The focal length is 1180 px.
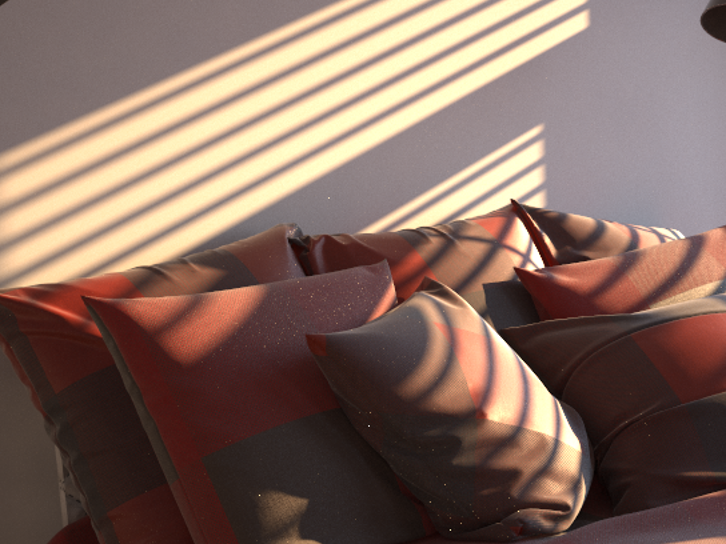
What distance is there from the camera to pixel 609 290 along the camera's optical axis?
2691 mm

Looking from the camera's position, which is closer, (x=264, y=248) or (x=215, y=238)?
(x=264, y=248)

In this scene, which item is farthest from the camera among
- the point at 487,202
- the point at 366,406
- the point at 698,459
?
the point at 487,202

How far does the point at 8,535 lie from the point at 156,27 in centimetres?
112

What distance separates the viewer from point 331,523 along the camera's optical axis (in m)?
1.98

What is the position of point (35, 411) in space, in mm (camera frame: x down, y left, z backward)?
(290, 678, -2499)

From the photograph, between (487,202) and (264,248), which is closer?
(264,248)

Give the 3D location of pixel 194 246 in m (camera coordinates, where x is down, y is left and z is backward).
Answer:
(-0.06, 0.38, -2.68)

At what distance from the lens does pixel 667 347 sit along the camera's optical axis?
92.9 inches

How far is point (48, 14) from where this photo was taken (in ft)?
8.08

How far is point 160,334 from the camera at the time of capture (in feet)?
6.65

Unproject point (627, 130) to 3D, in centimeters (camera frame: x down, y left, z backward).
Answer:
(-42, -79, -349)

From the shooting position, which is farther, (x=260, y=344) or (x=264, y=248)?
(x=264, y=248)

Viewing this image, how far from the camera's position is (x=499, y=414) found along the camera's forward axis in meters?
2.10

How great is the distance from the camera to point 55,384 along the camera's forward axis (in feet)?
7.23

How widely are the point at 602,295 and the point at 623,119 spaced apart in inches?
38.1

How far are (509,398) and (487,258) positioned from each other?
654 mm

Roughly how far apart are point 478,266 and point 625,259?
37 centimetres

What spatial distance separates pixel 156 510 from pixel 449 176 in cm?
133

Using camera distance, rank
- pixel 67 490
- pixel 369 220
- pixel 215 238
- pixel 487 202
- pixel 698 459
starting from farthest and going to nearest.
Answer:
pixel 487 202 → pixel 369 220 → pixel 215 238 → pixel 67 490 → pixel 698 459

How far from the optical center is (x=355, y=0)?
2.89 metres

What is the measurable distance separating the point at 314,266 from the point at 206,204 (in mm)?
302

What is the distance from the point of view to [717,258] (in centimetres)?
286
